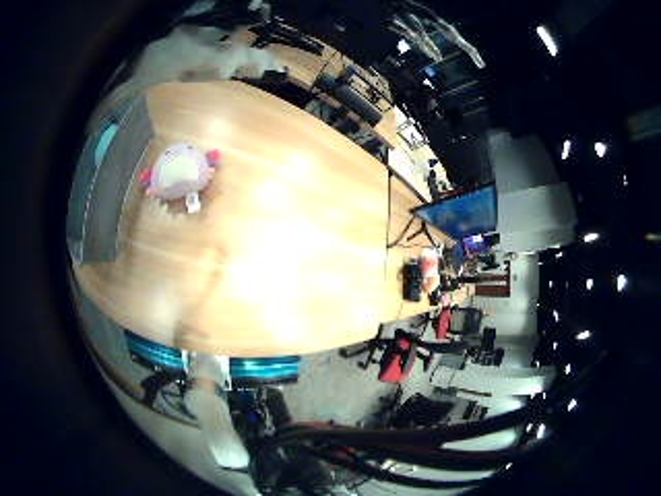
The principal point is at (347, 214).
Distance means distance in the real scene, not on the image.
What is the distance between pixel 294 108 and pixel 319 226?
0.42m

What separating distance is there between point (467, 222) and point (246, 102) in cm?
115.1

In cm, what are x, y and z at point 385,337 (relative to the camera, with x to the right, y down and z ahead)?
(46.8, 131.9, 155.5)

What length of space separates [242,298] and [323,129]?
22.67 inches

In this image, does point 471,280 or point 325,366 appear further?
point 471,280

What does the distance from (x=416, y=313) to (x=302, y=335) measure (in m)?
0.73

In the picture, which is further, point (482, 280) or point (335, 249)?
point (482, 280)

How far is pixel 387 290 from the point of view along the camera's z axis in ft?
2.16

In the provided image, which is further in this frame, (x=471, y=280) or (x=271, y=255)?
(x=471, y=280)

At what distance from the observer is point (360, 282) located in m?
0.50

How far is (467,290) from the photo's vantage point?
1.91 meters

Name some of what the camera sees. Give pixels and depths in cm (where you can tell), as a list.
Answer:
- blue screen (459, 211): 62.2 cm
- container (93, 191)

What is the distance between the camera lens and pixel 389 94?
0.79 metres

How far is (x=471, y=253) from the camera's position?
1.22 metres

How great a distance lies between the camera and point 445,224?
32.62 inches

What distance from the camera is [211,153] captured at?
0.25 m

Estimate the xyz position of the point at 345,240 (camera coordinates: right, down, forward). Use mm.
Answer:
(1, 47, 492)

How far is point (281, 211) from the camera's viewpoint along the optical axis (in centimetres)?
37.6
